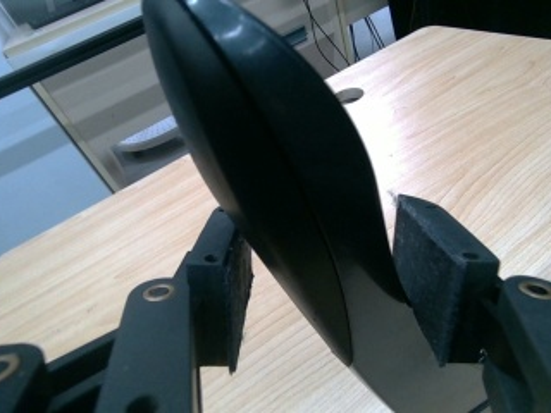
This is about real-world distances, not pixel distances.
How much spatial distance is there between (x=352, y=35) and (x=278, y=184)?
6.086ft

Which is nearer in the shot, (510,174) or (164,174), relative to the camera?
(510,174)

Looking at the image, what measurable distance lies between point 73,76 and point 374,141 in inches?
47.78

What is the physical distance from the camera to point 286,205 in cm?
6.5

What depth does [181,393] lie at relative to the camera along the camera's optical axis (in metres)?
0.047

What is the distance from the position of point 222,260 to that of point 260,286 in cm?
27.3

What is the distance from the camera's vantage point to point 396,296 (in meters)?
0.082

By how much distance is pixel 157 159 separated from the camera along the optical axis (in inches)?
76.85

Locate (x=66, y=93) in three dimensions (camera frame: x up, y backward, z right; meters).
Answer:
(0.387, -1.290, -0.716)

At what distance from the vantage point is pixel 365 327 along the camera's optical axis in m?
0.083

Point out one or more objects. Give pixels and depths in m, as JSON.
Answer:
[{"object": "raised stapler lid", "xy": [264, 155], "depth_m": 0.061}]

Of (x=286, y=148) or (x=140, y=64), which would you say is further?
(x=140, y=64)

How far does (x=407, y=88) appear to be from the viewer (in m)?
0.520

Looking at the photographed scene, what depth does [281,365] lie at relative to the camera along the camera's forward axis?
276 millimetres

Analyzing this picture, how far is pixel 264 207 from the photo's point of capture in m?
0.066

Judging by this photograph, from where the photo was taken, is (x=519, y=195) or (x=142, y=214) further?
(x=142, y=214)

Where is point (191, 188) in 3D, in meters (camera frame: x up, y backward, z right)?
(0.024, -0.496, -0.110)

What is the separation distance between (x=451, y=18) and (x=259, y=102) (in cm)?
155.3
